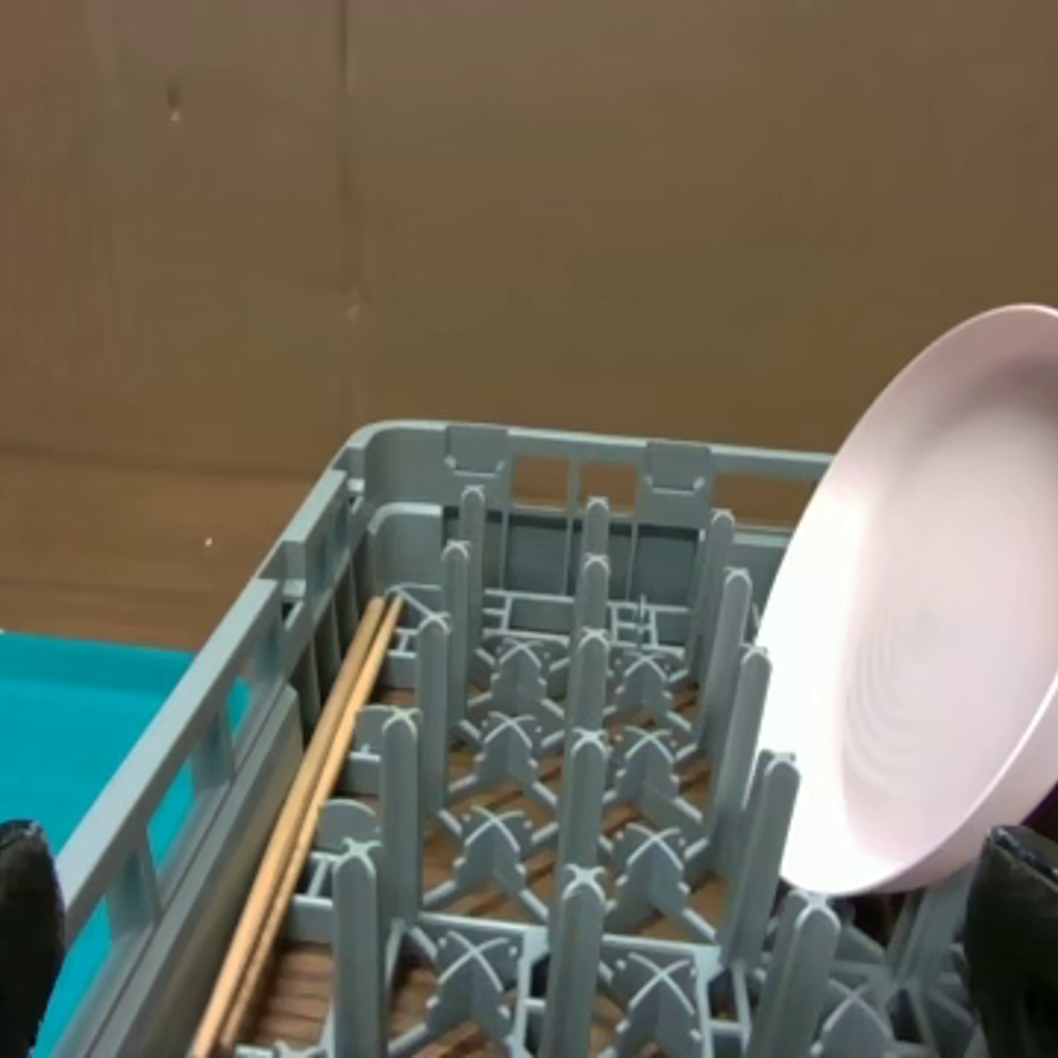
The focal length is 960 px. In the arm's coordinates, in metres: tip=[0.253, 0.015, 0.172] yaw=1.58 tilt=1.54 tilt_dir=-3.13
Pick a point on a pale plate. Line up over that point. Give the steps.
Pale plate: at (965, 574)
Spot straight below the gripper: below the image
Error right in the image: about 0.140 m
Error up in the image: about 0.183 m
Image right, in the arm's axes = (cos(yaw), sin(yaw)) = (cos(1.58), sin(1.58)) = (-0.009, 1.000)
Image up, in the arm's axes = (-sin(yaw), cos(yaw)) = (-1.000, -0.009)
Move = error right * image right + error up * image up = 0.140 * (-0.009, 1.000) + 0.183 * (-1.000, -0.009) = (-0.184, 0.138) m
Target = tip + move = (0.253, 0.015) + (-0.184, 0.138) = (0.069, 0.153) m
Length of the move = sqrt((-0.184)^2 + 0.138^2) = 0.230 m
Lined up before moving (within 0.02 m)? 0.230 >= 0.02, so no
